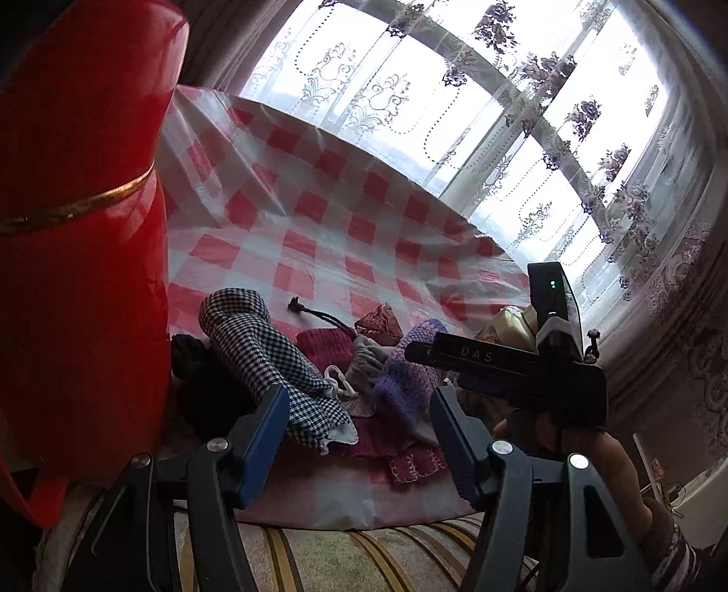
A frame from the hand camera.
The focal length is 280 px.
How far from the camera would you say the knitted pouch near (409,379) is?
About 24.3 centimetres
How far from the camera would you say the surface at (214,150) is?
About 34.1 centimetres
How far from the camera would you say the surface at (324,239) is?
About 49.7 centimetres
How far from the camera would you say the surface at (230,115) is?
About 42.1 centimetres
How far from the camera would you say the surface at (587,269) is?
About 84.4 centimetres
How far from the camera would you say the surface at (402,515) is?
About 19.2 centimetres
